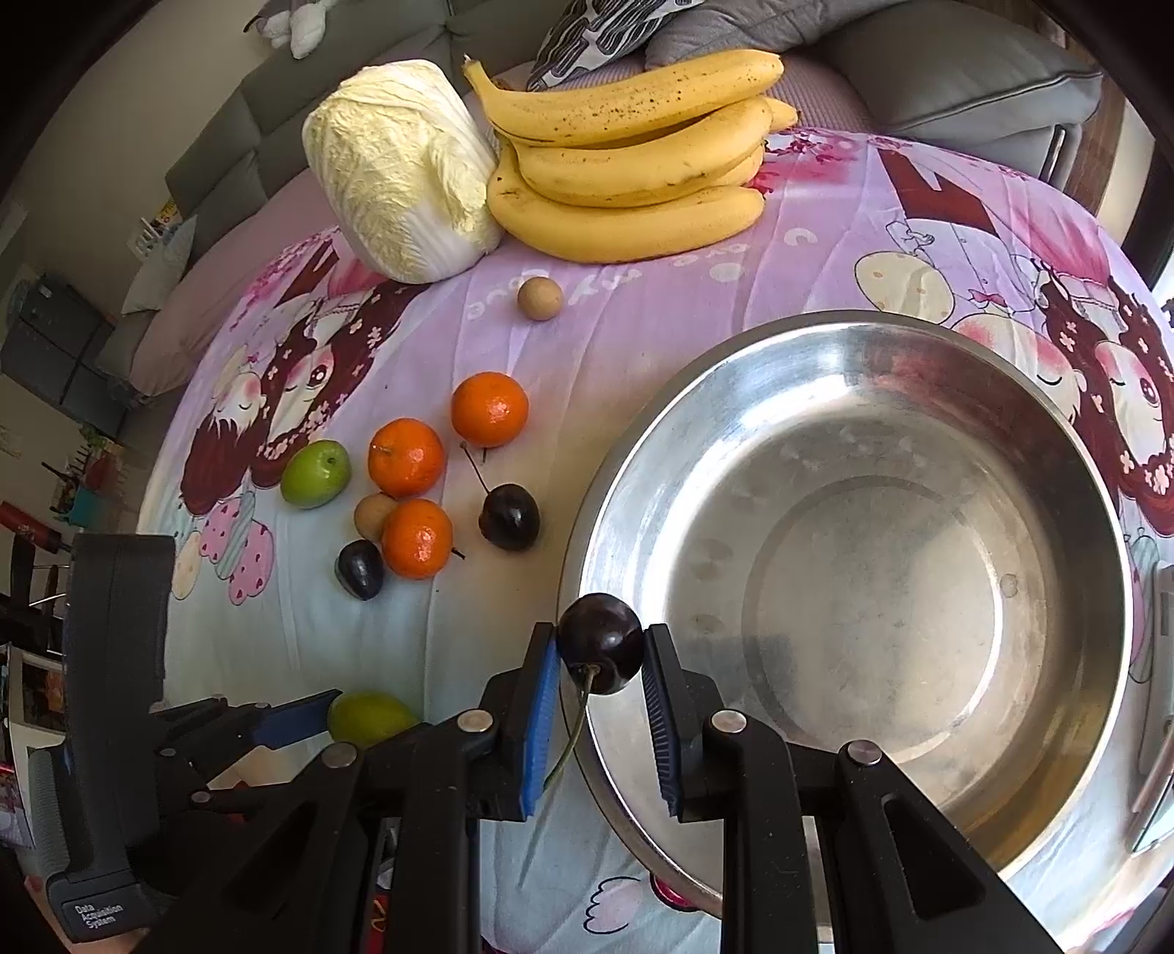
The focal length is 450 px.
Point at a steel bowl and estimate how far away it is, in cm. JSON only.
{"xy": [866, 528], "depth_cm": 15.3}
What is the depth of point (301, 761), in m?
0.188
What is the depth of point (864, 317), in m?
0.146
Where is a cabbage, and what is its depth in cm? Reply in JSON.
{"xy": [401, 160], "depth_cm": 16.6}
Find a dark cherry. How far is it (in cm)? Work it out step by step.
Position in the image: (601, 630)
Edge pixels: (567, 608), (634, 675)
Span in the image = √((634 - 567)² + (675 - 608)²) = 95 px
Actual span ≈ 2.5 cm
Depth = focal length × actual span / span in the image = 450 × 2.5 / 95 = 11.8 cm
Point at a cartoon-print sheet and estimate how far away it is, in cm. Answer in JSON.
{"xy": [254, 588], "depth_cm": 24.1}
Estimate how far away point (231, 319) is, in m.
0.413
